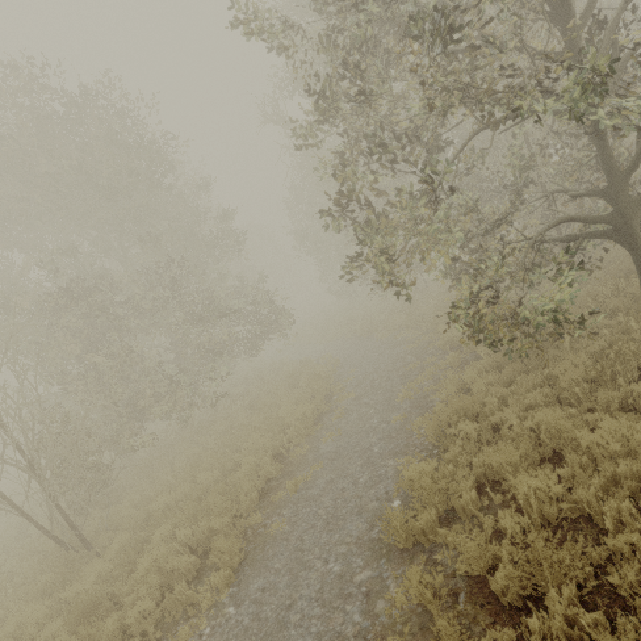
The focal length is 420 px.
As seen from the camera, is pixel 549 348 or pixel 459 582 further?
pixel 549 348

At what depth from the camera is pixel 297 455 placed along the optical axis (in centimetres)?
1042

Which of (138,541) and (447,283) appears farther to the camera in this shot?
(447,283)

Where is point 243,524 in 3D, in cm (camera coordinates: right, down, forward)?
(-151, 409, 818)

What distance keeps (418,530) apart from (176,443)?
12.8m

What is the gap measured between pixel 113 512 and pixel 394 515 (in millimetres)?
8402

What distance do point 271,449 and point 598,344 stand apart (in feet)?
26.5

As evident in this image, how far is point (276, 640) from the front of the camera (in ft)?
16.5

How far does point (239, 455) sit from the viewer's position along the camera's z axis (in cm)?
1094

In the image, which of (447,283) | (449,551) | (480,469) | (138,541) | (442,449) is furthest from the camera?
(447,283)

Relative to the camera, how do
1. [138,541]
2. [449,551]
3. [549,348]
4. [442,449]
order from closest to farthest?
[449,551]
[442,449]
[549,348]
[138,541]

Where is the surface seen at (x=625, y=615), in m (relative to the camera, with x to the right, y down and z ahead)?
(2.74, 2.66, 3.40)

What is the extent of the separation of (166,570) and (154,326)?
31.6 feet

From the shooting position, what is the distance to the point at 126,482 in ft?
46.9

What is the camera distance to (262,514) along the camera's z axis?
834cm

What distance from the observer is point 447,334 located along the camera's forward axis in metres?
13.1

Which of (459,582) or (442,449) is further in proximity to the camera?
(442,449)

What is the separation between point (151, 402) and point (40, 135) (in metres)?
9.95

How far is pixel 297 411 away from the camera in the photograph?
11798 millimetres

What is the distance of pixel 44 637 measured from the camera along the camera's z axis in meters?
6.97

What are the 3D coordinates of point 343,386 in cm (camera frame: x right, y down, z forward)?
(83, 235, 1432)

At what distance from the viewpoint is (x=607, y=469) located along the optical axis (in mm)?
4729

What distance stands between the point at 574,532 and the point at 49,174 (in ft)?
57.9
